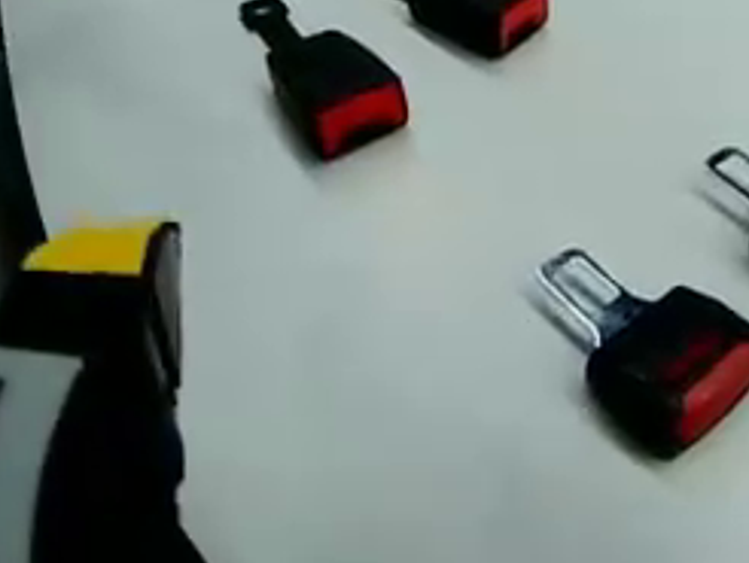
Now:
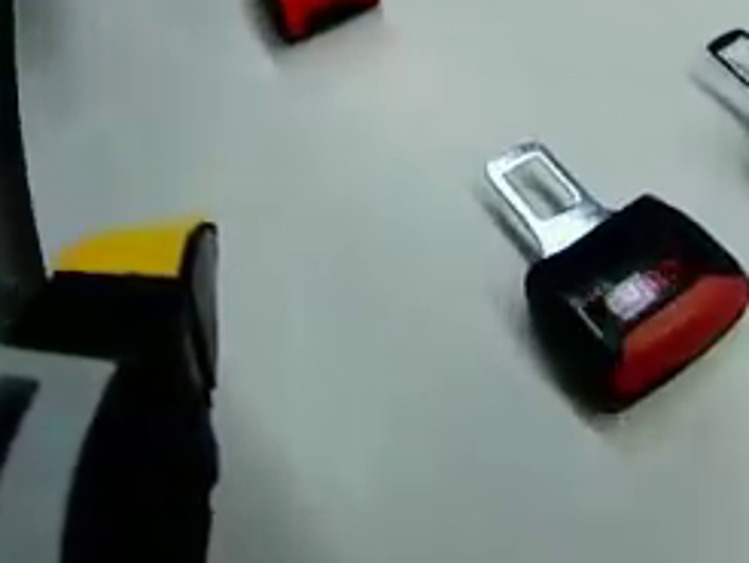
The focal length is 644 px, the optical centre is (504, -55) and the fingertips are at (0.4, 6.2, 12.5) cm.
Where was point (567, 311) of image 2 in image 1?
[628, 380]
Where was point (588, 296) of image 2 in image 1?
[644, 366]
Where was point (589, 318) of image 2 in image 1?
[649, 382]
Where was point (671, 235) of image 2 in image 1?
[707, 313]
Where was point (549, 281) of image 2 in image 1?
[607, 361]
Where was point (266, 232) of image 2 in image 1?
[333, 335]
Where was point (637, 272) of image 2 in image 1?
[685, 342]
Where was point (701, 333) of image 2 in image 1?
[736, 390]
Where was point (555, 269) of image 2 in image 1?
[611, 351]
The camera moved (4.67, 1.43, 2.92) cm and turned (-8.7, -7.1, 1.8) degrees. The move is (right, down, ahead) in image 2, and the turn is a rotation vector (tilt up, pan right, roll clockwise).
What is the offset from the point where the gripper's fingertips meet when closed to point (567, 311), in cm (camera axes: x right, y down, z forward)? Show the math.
Same point in image 1: (628, 380)
Lens distortion: too large to triangulate
Depth ≈ 13.9 cm
Right of the camera ≈ 1.5 cm
Down from the camera ≈ 9.0 cm
Offset = (right, down, depth) - fingertips = (1.5, 9.0, 13.9) - (0.4, 6.2, 12.5) = (1.1, 2.8, 1.4) cm
Between the fingers? no
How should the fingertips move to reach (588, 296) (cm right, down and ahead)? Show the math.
Same point in image 1: (644, 366)
Lens distortion: too large to triangulate
Depth ≈ 13.9 cm
Right of the camera ≈ 2.0 cm
Down from the camera ≈ 8.6 cm
Offset = (right, down, depth) - fingertips = (2.0, 8.6, 13.9) - (0.4, 6.2, 12.5) = (1.6, 2.4, 1.4) cm
Between the fingers? no
